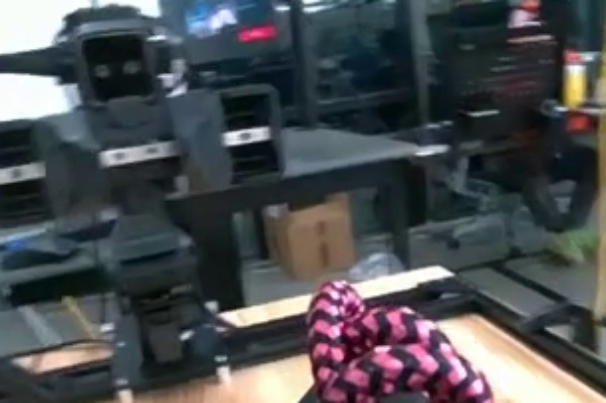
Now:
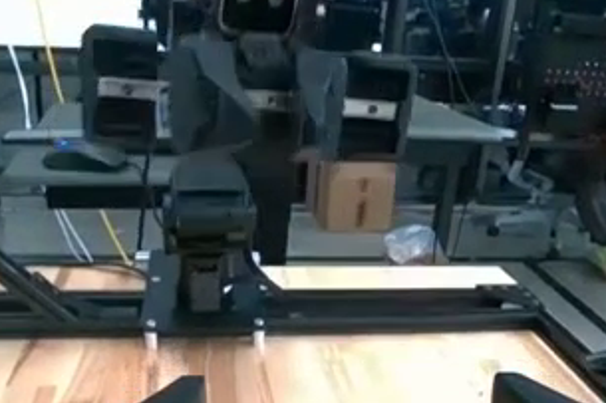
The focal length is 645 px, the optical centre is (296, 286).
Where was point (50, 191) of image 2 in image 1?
[14, 292]
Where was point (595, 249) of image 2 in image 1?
[551, 238]
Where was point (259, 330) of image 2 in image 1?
[222, 366]
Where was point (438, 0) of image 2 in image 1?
[356, 45]
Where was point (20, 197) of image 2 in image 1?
out of view
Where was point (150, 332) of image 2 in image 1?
[122, 390]
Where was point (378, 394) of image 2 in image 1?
hidden
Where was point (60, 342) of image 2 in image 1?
out of view
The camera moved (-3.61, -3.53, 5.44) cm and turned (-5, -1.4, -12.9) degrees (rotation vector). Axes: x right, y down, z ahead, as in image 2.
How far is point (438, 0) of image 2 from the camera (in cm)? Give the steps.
Match in image 1: (356, 45)
Lens distortion: small
Corrected for the turn = (356, 45) rotated by (5, 1.4, 12.9) degrees = (435, 0)
Shift in x = 435 − 438 = -3 px, too small to triangulate
Depth ≈ 324.3 cm
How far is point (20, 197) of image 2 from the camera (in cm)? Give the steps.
Match in image 1: out of view, so can't triangulate
Depth ≈ 329.9 cm
